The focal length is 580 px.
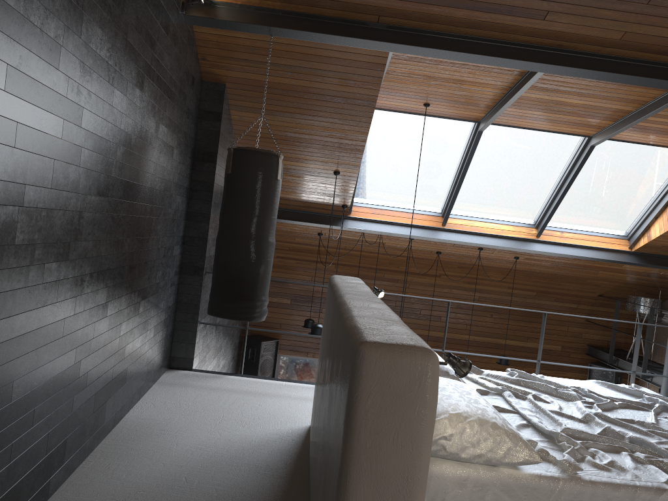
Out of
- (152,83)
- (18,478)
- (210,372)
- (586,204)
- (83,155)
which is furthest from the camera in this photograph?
(586,204)

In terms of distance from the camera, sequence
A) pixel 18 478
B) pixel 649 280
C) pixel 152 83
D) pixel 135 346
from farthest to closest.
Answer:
pixel 649 280, pixel 135 346, pixel 152 83, pixel 18 478

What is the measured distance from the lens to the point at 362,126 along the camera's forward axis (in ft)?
18.6

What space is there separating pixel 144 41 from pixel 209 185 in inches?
79.3

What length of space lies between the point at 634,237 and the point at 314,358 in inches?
220

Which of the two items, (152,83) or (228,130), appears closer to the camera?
(152,83)

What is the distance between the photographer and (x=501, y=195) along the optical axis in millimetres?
7632

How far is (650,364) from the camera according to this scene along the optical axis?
8997 millimetres

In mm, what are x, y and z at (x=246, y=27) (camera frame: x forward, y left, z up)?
(4273, 643, 1637)

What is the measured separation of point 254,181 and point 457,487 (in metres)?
2.72

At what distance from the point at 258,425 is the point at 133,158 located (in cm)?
200

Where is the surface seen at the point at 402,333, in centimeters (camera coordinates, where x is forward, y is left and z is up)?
(181, -21, -26)

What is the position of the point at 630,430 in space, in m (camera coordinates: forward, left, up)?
(2.78, -1.43, -0.87)

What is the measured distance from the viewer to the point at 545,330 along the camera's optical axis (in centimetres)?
1015

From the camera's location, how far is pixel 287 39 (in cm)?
460

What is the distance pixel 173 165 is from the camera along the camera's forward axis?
14.6 ft

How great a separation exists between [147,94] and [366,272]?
21.7ft

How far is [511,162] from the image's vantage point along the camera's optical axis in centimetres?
717

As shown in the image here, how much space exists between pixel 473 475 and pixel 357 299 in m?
0.91

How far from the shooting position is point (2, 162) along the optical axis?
1929 mm

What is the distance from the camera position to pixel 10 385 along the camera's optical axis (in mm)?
2185

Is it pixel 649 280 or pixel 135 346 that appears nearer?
pixel 135 346

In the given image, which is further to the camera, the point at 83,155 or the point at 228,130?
the point at 228,130
